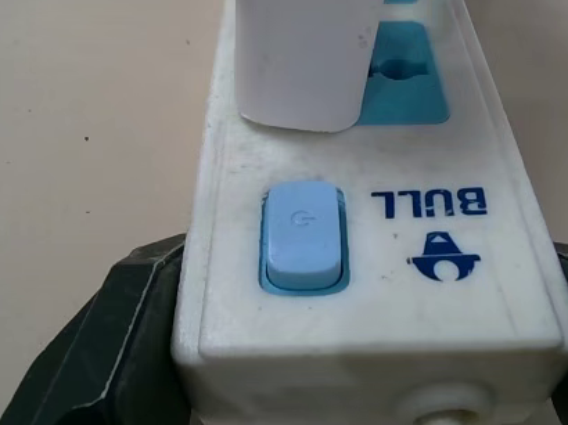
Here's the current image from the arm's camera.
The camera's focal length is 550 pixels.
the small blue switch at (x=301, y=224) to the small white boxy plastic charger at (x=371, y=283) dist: 13 mm
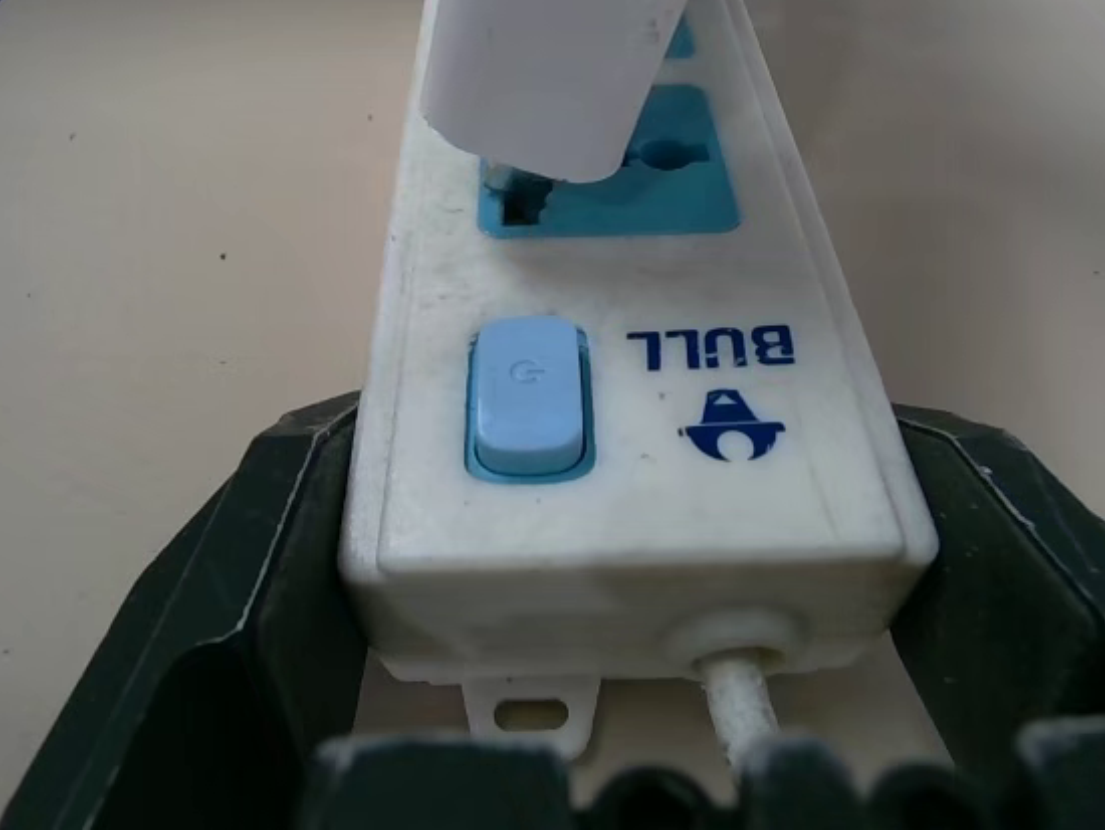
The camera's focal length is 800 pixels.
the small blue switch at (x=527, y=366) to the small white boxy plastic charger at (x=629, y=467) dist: 15 mm
